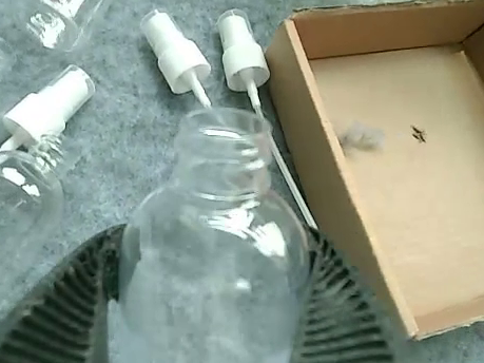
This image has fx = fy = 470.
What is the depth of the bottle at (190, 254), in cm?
10.9
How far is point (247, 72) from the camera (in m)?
0.241
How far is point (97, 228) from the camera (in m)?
0.214
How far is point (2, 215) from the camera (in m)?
0.207
